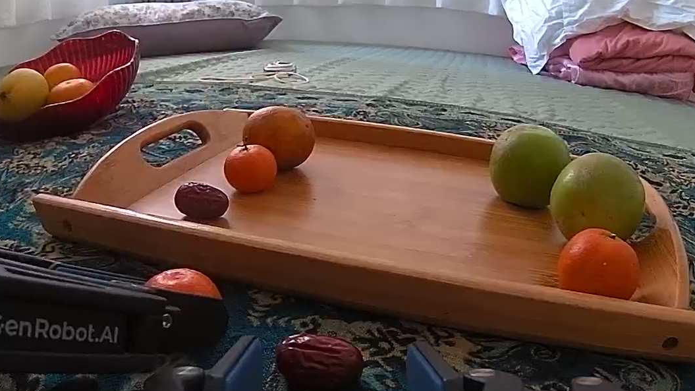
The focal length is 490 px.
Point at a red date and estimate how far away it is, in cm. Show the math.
Position in the image: (319, 361)
Edges: (274, 359), (362, 368)
Size in pixels = √((362 - 274)² + (368 - 359)²) = 88 px
Physical size ≈ 3.2 cm
Depth = focal length × physical size / size in pixels = 490 × 3.2 / 88 = 17.8 cm
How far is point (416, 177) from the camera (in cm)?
36.2
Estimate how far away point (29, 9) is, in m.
1.178
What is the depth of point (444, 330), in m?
0.212
